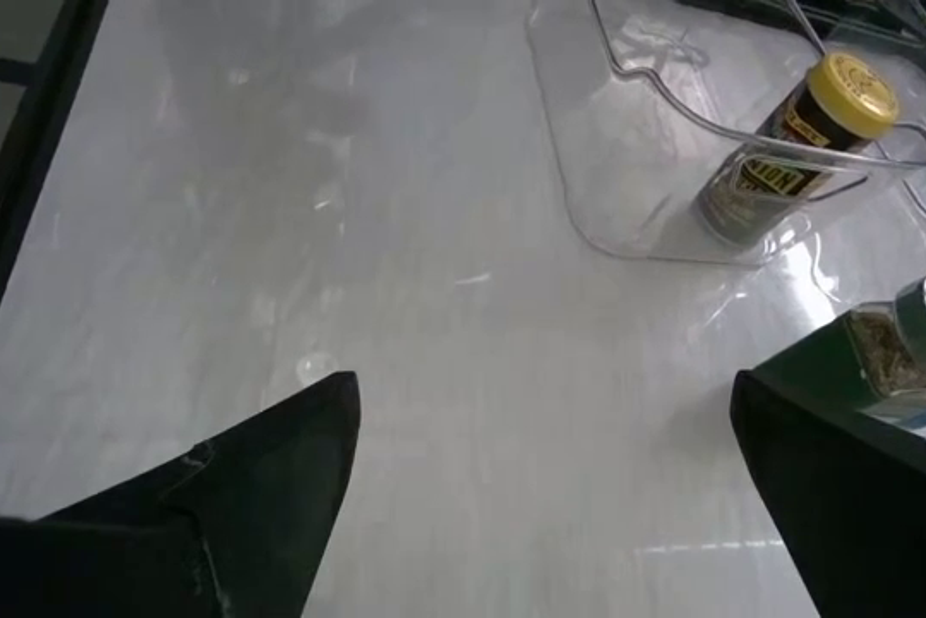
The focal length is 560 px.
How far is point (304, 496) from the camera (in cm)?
8.3
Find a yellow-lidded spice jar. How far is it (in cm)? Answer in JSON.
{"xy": [835, 114], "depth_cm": 26.9}
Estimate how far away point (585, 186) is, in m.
0.344
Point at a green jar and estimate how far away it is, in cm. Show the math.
Pixel: (914, 349)
Endpoints: (862, 304), (913, 414)
Size in the image = √((913 - 862)² + (414 - 304)²) = 121 px
Physical size ≈ 5.0 cm
Depth = focal length × physical size / size in the image = 560 × 5.0 / 121 = 23.1 cm
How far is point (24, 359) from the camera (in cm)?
20.6
